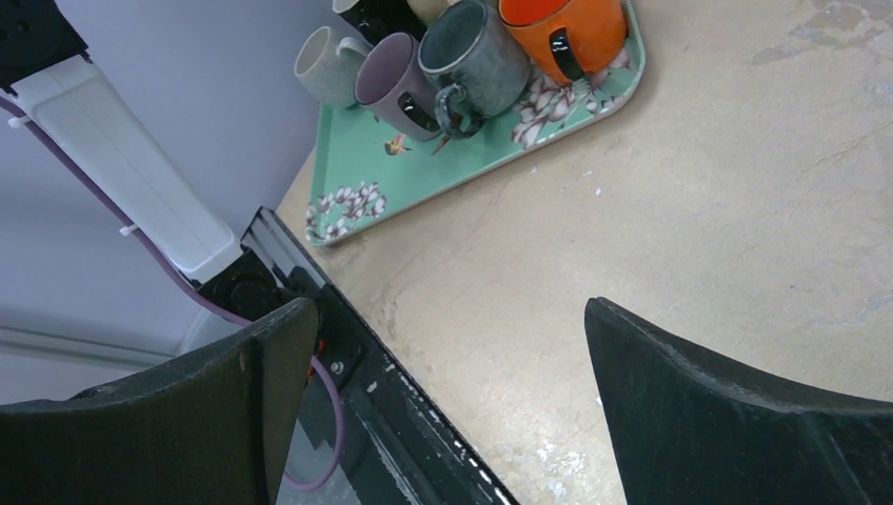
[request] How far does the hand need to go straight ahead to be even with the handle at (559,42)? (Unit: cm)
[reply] 26.5 centimeters
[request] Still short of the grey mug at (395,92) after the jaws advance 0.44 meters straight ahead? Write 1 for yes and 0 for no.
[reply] 0
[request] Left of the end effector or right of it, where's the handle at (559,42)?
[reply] right
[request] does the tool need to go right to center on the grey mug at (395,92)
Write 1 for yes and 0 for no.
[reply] 0
